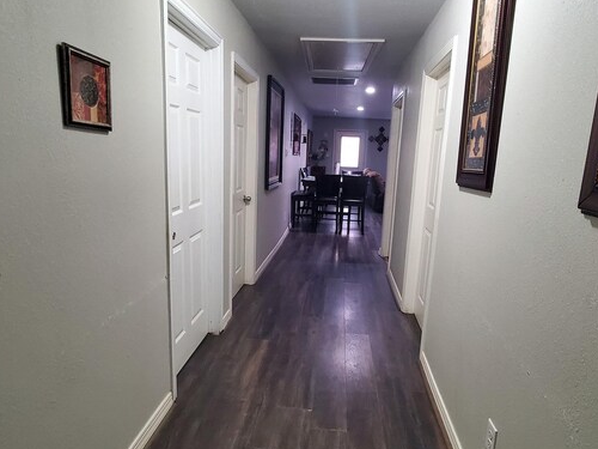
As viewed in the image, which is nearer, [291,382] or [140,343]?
[140,343]

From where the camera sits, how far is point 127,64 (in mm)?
1385

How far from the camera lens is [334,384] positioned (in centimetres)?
211

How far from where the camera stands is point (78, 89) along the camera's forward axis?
3.64 ft

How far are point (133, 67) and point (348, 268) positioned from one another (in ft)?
11.0

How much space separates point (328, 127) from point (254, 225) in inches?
303

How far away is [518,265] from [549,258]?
0.59 ft

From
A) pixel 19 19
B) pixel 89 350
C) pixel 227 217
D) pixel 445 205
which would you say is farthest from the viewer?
pixel 227 217

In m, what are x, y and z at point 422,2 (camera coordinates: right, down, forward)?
(0.81, -1.43, 2.36)

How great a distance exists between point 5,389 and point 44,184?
53 cm

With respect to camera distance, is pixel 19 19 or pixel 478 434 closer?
pixel 19 19

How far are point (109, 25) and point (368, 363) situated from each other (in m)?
2.21

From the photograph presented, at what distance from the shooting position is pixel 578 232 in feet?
2.75

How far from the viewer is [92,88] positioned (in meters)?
1.18

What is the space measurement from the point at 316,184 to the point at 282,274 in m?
2.87

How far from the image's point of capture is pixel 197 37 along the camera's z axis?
6.99 feet

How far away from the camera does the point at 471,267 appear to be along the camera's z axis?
1.56 metres

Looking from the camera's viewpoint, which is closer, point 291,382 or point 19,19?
point 19,19

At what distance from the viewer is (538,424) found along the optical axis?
951mm

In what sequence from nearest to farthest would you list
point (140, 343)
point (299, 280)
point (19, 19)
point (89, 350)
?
point (19, 19), point (89, 350), point (140, 343), point (299, 280)

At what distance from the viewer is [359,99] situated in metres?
6.88

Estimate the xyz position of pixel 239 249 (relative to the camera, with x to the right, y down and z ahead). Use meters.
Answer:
(-0.55, 0.24, 3.43)

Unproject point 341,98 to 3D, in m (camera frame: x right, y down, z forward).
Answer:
(0.82, -2.36, 6.88)
